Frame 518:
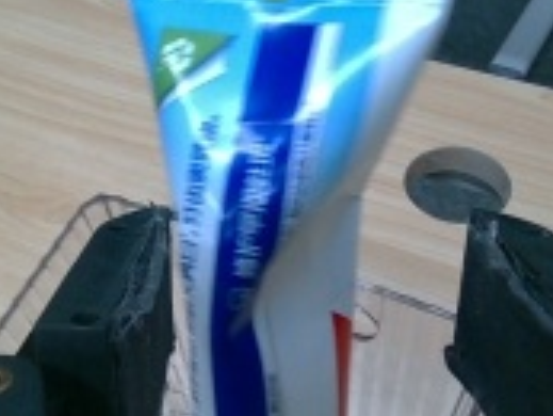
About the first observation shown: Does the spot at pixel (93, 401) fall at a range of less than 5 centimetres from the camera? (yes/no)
no
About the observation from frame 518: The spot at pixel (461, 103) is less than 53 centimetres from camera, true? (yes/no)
yes
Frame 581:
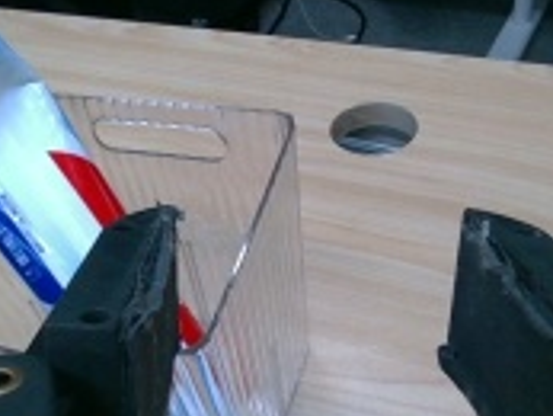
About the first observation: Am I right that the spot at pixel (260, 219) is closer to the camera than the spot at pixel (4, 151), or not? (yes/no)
yes
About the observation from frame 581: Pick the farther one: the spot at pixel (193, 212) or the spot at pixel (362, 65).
spot at pixel (362, 65)
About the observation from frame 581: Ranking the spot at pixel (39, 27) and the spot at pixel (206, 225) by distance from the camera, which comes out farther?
spot at pixel (39, 27)
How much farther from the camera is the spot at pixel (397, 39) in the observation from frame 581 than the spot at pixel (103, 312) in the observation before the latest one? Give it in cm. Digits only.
156.7
